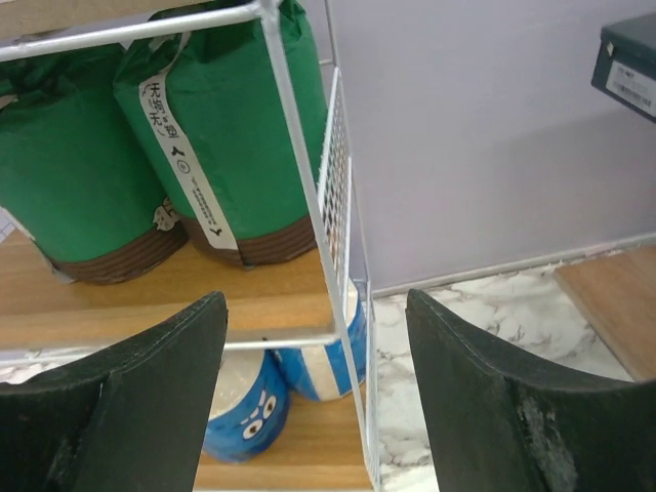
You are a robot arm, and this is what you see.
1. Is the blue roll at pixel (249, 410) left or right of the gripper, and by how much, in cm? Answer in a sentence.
Compared with the fingertips, the blue roll at pixel (249, 410) sits off to the side by 6.6 cm left.
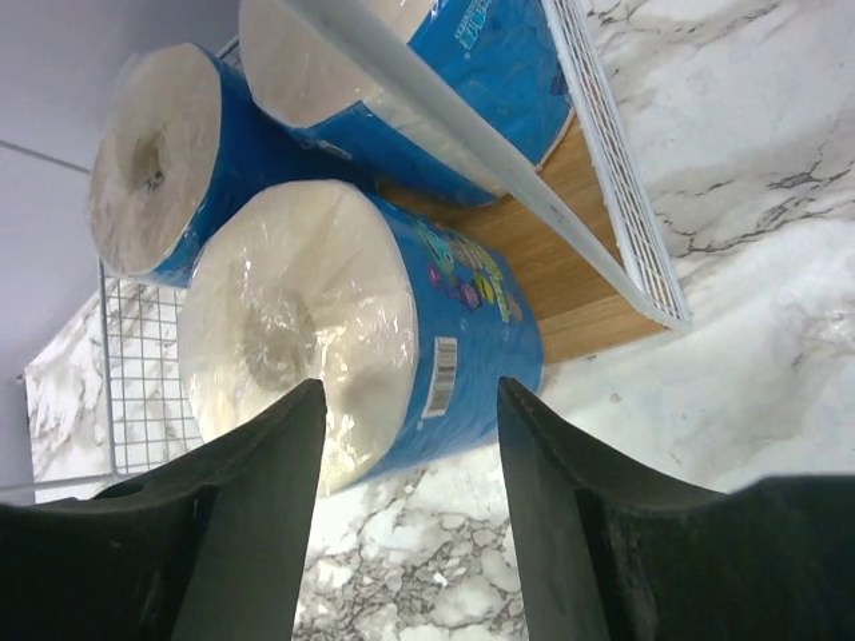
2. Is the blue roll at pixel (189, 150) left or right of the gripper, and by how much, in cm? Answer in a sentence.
Compared with the fingertips, the blue roll at pixel (189, 150) sits off to the side by 9.3 cm left.
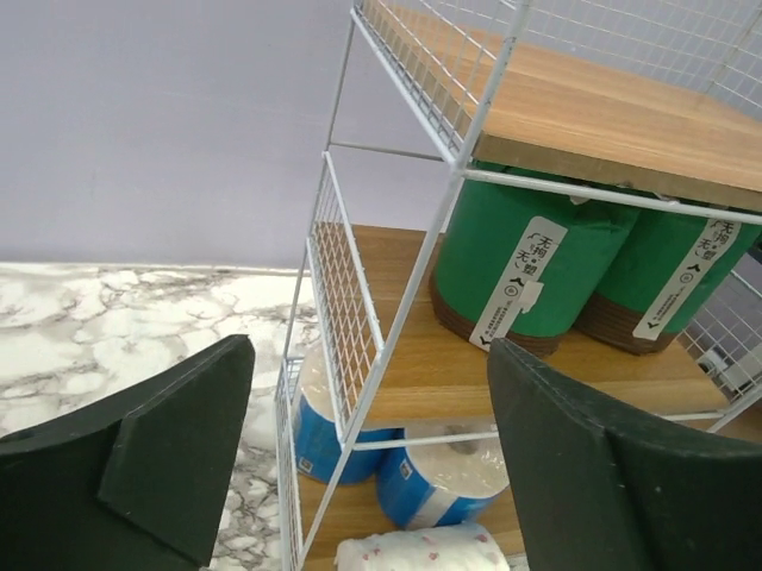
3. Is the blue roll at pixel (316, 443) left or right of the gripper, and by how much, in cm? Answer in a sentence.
Compared with the fingertips, the blue roll at pixel (316, 443) sits off to the side by 5.5 cm left.
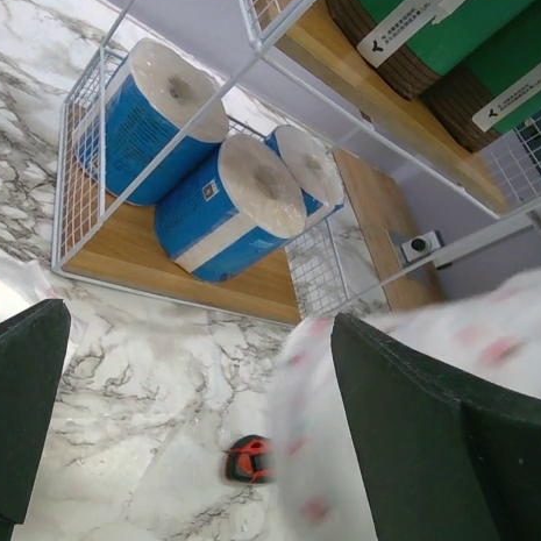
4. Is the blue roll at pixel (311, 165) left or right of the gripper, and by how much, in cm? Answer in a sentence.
Compared with the fingertips, the blue roll at pixel (311, 165) sits off to the side by 11.3 cm right.
